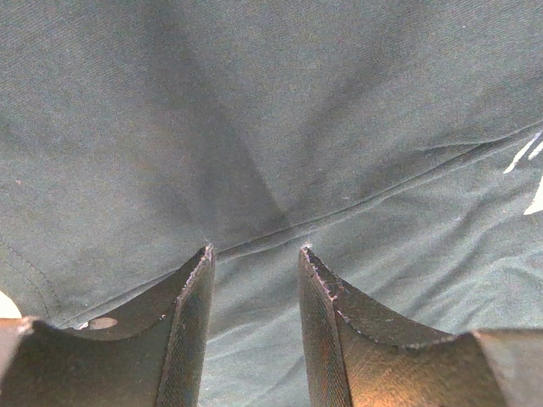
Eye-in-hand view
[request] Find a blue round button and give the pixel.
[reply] I can't answer that: there isn't a blue round button in the photo.
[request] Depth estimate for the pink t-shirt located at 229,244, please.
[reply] I can't spot any pink t-shirt.
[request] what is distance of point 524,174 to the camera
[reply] As far as I can tell, point 524,174 is 16cm from the camera.
